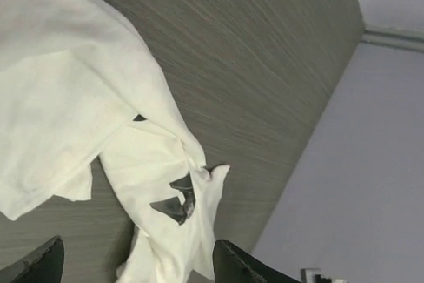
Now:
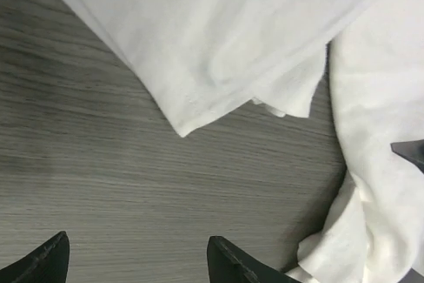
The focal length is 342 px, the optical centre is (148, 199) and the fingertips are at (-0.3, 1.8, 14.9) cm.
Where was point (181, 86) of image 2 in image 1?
[7, 194]
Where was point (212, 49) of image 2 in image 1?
[22, 175]
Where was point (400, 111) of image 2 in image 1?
[150, 185]
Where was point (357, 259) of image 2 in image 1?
[149, 275]
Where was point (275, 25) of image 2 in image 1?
[56, 161]
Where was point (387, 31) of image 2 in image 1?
[126, 150]
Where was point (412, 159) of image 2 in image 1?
[163, 211]
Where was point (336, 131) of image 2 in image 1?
[118, 199]
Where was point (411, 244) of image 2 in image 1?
[178, 259]
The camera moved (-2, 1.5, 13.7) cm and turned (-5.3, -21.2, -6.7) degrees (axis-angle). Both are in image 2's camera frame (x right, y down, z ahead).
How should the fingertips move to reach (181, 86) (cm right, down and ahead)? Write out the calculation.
In image 1: (7, 194)
Lens distortion: small
With the camera's turn undone = (7, 194) rotated by (5.3, 21.2, 6.7) degrees = (143, 155)
Parallax in y = 155 - 86 = 69 px
Pixels from centre = 155 - 199 = -44 px
Depth = (focal length * move down - pixels from centre * move ahead) / parallax = (342 * 1.5 - (-44) * 13.7) / 69 = (513 - (-602.8)) / 69 = 1115.8 / 69 = 16.2 cm
Right of the camera = (x - centre x) * depth / focal length = (181 - 148) * 16.2 / 342 = 1.6 cm
Down from the camera = (y - centre y) * depth / focal length = (86 - 199) * 16.2 / 342 = -5.4 cm
Offset = (right, down, depth) - fingertips = (1.6, -5.4, 16.2) - (-0.3, 1.8, 14.9) = (1.9, -7.2, 1.3) cm
Would closing now pinch that exact spot? no
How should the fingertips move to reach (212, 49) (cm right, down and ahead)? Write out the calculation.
In image 1: (22, 175)
Lens distortion: small
With the camera's turn undone = (22, 175) rotated by (5.3, 21.2, 6.7) degrees = (158, 138)
Parallax in y = 138 - 49 = 89 px
Pixels from centre = 138 - 199 = -61 px
Depth = (focal length * move down - pixels from centre * move ahead) / parallax = (342 * 1.5 - (-61) * 13.7) / 89 = (513 - (-835.7)) / 89 = 1348.7 / 89 = 15.2 cm
Right of the camera = (x - centre x) * depth / focal length = (212 - 148) * 15.2 / 342 = 2.8 cm
Down from the camera = (y - centre y) * depth / focal length = (49 - 199) * 15.2 / 342 = -6.7 cm
Offset = (right, down, depth) - fingertips = (2.8, -6.7, 15.2) - (-0.3, 1.8, 14.9) = (3.1, -8.5, 0.3) cm
Would closing now pinch that exact spot? no
